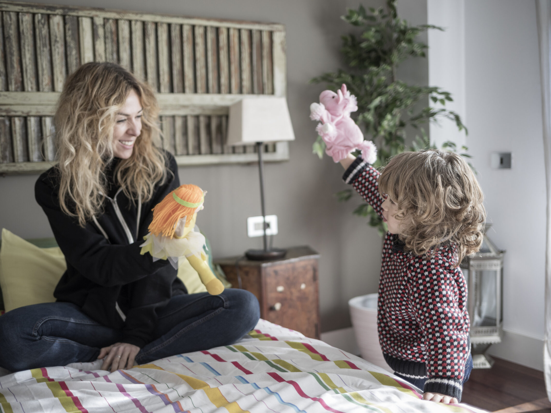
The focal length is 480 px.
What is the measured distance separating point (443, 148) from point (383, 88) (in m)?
0.40

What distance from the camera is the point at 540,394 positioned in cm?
197

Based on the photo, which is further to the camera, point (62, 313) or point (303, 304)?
point (303, 304)

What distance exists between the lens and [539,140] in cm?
216

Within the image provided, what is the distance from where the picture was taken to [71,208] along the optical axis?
1429 millimetres

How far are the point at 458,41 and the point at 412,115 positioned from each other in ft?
1.43

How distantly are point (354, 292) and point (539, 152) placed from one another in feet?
3.90

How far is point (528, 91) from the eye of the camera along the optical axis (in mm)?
2193

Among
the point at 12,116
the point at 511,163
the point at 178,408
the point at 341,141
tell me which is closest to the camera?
the point at 178,408

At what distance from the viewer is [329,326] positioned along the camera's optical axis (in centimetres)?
264

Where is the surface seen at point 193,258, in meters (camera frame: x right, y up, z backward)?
(-0.21, -0.13, -1.20)

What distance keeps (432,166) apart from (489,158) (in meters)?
1.46

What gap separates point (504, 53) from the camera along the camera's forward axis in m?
2.29

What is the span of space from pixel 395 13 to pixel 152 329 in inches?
72.8

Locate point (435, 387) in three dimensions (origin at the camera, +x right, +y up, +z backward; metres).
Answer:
(0.34, -0.39, -1.03)

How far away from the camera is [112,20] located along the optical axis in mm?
2062

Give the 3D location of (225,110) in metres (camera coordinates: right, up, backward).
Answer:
(-0.24, 0.47, -2.30)

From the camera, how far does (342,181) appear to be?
267cm

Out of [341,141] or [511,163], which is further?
[511,163]

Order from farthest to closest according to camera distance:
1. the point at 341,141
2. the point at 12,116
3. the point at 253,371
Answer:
the point at 12,116
the point at 341,141
the point at 253,371

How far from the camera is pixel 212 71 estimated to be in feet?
7.49

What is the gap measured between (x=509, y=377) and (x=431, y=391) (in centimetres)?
136
